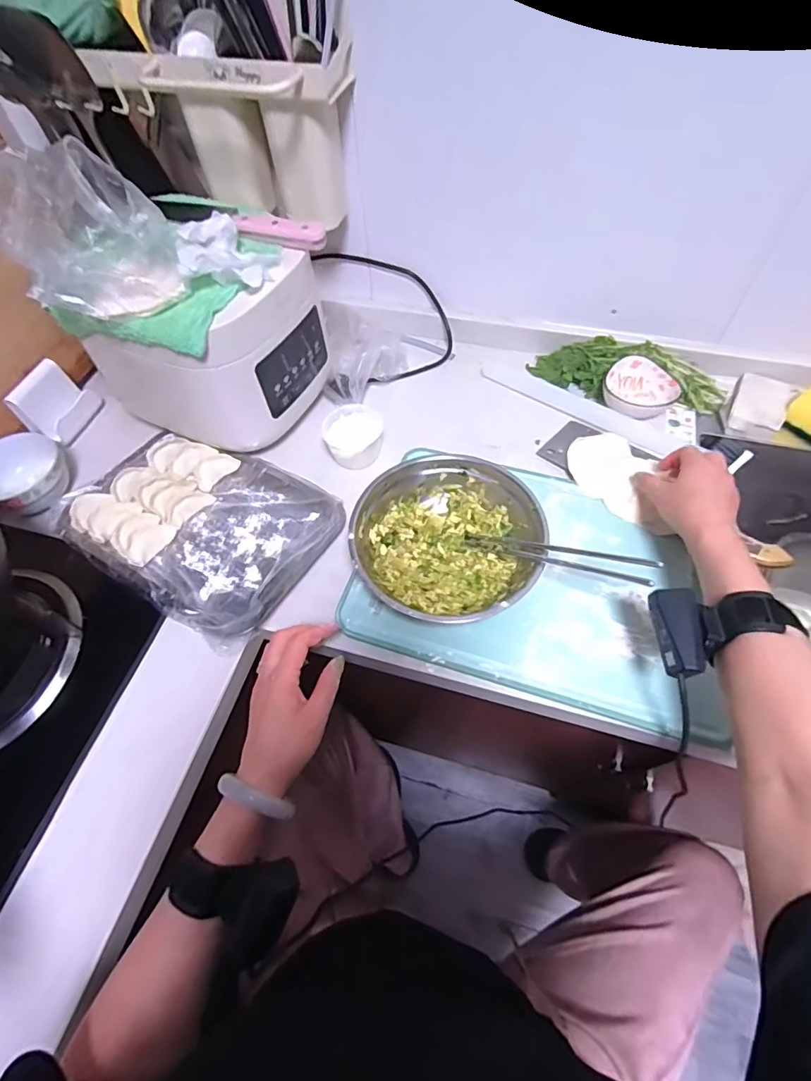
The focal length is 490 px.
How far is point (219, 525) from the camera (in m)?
0.555
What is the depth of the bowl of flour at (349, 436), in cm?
63.1
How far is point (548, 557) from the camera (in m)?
0.473
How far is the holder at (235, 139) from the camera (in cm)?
56.3
